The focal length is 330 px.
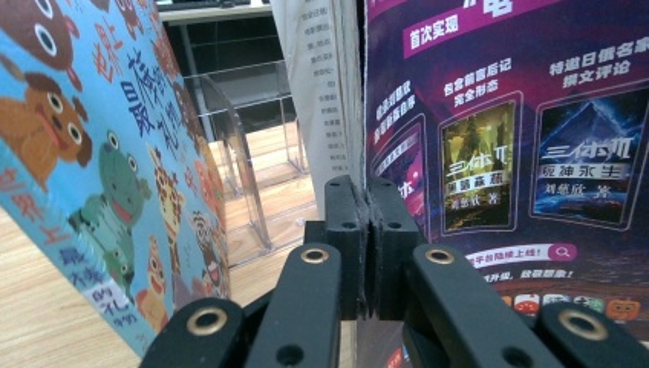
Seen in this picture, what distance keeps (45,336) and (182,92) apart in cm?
21.3

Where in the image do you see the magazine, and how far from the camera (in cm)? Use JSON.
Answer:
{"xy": [505, 131], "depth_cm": 13.8}

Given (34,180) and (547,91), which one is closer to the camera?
(34,180)

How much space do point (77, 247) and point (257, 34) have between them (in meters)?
1.914

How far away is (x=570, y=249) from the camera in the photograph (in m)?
0.144

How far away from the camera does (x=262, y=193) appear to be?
1.192 feet

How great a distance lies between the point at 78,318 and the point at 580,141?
1.064ft

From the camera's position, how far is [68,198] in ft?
0.295

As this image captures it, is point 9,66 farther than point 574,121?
No

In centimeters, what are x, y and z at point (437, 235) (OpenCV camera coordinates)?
(5.2, 2.3, 15.3)

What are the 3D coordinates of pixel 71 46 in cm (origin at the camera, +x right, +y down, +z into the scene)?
(-9.1, -4.9, 11.7)

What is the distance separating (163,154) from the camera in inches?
7.34

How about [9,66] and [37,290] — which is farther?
[37,290]

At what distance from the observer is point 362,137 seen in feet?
0.326

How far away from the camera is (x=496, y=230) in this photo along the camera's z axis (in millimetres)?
149

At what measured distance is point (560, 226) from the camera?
0.142m

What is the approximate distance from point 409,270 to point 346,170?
0.054 metres

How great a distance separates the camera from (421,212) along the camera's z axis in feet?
0.489
